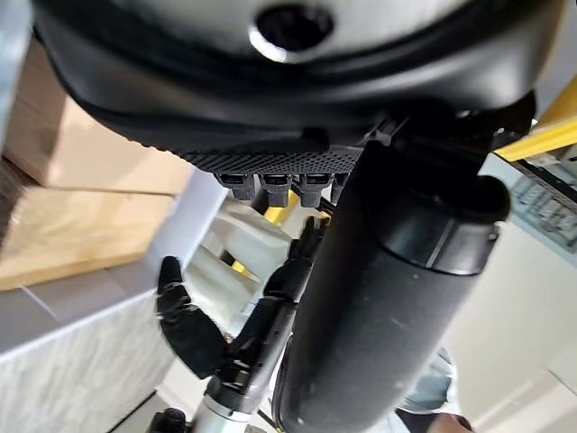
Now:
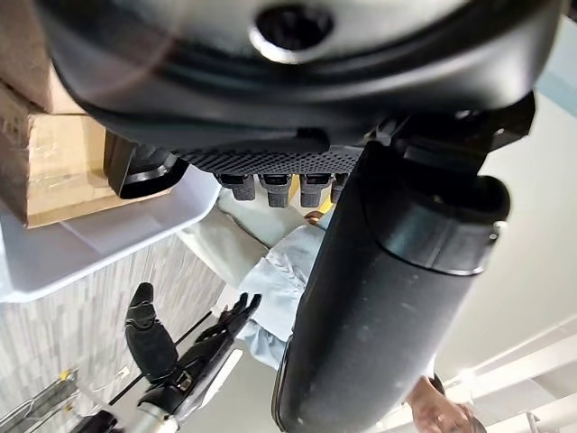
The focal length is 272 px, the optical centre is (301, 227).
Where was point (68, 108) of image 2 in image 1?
[60, 183]
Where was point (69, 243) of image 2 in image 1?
[29, 310]
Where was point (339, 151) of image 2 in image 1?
on the gripper
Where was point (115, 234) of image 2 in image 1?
[78, 302]
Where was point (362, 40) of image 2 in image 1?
on the gripper
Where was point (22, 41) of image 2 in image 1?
[32, 125]
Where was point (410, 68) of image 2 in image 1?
on the gripper
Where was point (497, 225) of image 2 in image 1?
on the gripper
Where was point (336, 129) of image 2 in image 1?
on the gripper
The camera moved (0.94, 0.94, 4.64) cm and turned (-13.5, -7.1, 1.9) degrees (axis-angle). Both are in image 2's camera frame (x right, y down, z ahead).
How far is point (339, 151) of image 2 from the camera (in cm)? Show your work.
In image 1: it moves with the camera, so can't triangulate
Estimated depth ~ 7.9 cm
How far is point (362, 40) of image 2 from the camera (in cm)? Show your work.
In image 1: it moves with the camera, so can't triangulate
Estimated depth ~ 4.1 cm
